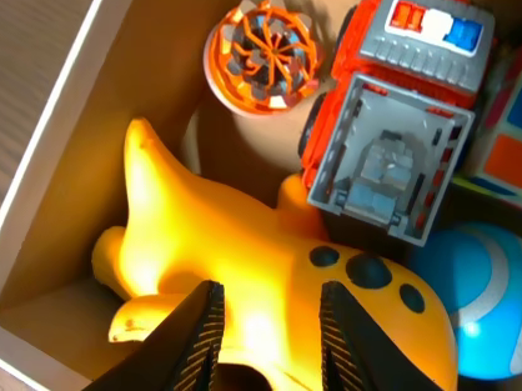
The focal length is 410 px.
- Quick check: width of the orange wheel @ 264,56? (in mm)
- 51 mm
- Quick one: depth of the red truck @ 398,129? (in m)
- 0.131 m
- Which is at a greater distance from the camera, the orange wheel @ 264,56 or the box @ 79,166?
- the orange wheel
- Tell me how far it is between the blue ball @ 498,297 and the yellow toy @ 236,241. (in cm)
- 9.3 cm
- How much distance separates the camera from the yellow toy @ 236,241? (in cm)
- 13.9 cm
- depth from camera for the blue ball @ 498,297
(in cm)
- 13.9 cm
